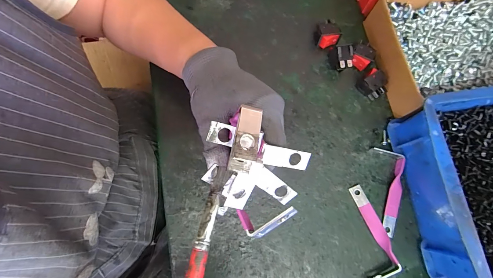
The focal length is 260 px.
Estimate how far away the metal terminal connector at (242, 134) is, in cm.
16.8
